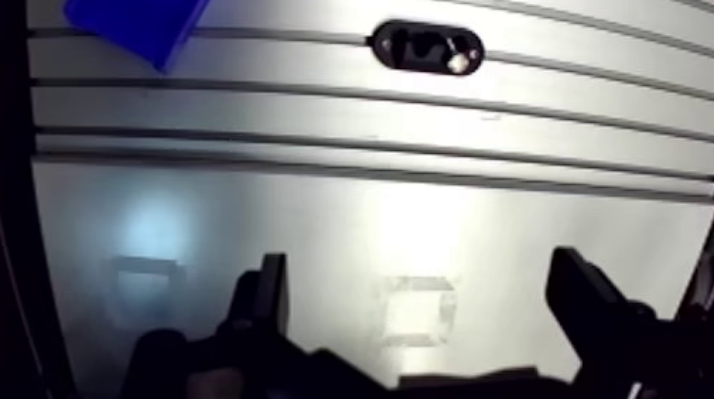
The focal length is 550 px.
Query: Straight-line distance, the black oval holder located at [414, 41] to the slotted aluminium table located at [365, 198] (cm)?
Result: 15.9 centimeters
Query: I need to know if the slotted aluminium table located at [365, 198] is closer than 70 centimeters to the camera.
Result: Yes
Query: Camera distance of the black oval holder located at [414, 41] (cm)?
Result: 46.9 centimeters
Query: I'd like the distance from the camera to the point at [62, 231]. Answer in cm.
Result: 51.3 centimeters
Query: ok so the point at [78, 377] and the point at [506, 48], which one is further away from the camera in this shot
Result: The point at [78, 377]
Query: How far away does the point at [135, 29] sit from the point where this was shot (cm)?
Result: 43.5 centimeters
